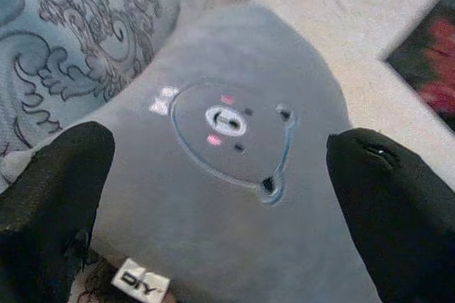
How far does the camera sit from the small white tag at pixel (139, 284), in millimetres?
181

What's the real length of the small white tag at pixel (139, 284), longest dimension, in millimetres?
29

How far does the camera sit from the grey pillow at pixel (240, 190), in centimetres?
19.7

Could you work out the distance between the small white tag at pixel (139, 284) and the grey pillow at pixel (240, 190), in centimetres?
7.4

